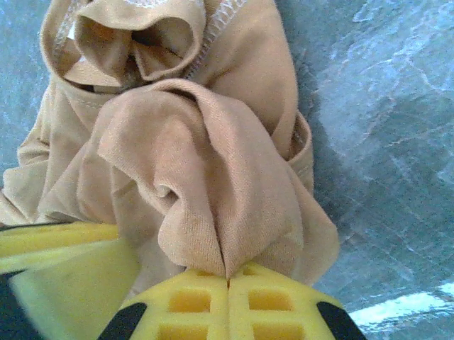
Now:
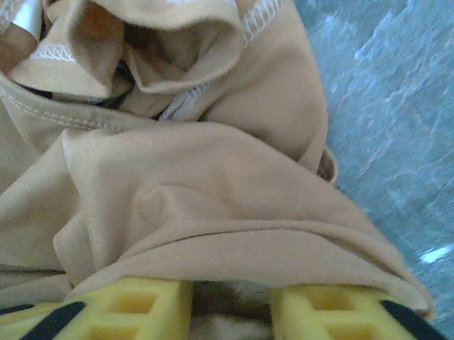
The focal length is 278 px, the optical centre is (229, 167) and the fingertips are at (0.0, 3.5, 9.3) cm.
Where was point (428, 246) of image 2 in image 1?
[438, 218]
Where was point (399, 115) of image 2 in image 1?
[402, 76]
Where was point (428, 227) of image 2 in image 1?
[437, 196]
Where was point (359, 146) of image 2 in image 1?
[359, 111]
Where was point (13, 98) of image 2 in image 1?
[67, 92]
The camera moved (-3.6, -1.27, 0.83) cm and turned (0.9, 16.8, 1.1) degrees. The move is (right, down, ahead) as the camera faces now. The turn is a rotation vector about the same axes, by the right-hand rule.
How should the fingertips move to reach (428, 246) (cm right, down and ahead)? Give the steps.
Same point in image 1: (438, 218)
Lens distortion: small
With the camera's turn undone = (438, 218) rotated by (-0.9, -16.8, -1.1) degrees = (332, 212)
Disparity in x = 332 - 428 = -96 px
Pixels from centre = 332 - 229 = 103 px
Depth = (focal length × move right - pixels from centre × move ahead) / disparity = (278 × (-3.6) - 103 × 0.83) / (-96) = (-1000.8 - 85.49) / (-96) = -1086.29 / (-96) = 11.3 cm
Right of the camera ≈ 8.2 cm
Down from the camera ≈ 3.3 cm
Offset = (right, down, depth) - fingertips = (8.2, 3.3, 11.3) - (0.0, 3.5, 9.3) = (8.2, -0.2, 2.0) cm
If I closed now, would that point be between the fingertips? no
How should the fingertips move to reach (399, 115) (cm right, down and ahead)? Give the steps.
Same point in image 1: (402, 76)
Lens distortion: small
With the camera's turn undone = (402, 76) rotated by (-0.9, -16.8, -1.1) degrees = (302, 89)
Disparity in x = 302 - 399 = -97 px
Pixels from centre = 302 - 229 = 73 px
Depth = (focal length × move right - pixels from centre × move ahead) / disparity = (278 × (-3.6) - 73 × 0.83) / (-97) = (-1000.8 - 60.59) / (-97) = -1061.39 / (-97) = 10.9 cm
Right of the camera = (x - centre x) × depth / focal length = (399 - 229) × 10.9 / 278 = 6.7 cm
Down from the camera = (y - centre y) × depth / focal length = (115 - 167) × 10.9 / 278 = -2.0 cm
Offset = (right, down, depth) - fingertips = (6.7, -2.0, 10.9) - (0.0, 3.5, 9.3) = (6.7, -5.5, 1.6) cm
If I closed now, would that point be between the fingertips? no
